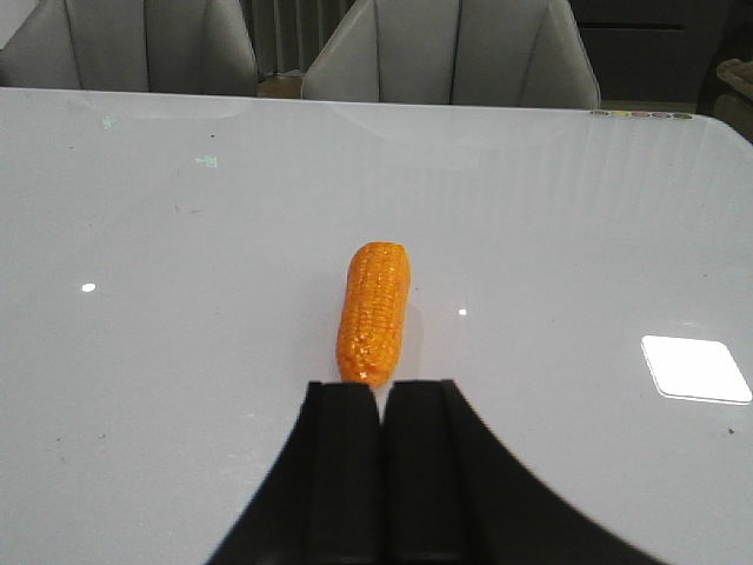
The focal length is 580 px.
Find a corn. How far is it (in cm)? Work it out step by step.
Pixel: (370, 336)
Endpoints: (343, 309), (402, 317)
Span in pixels = sqrt((402 - 343)^2 + (317 - 309)^2) = 60 px
Actual span ≈ 3.8 cm
Depth = focal length * actual span / span in pixels = 580 * 3.8 / 60 = 36.7 cm
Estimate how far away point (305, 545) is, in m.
0.072
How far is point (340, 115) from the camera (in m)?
0.810
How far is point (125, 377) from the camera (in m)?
0.358
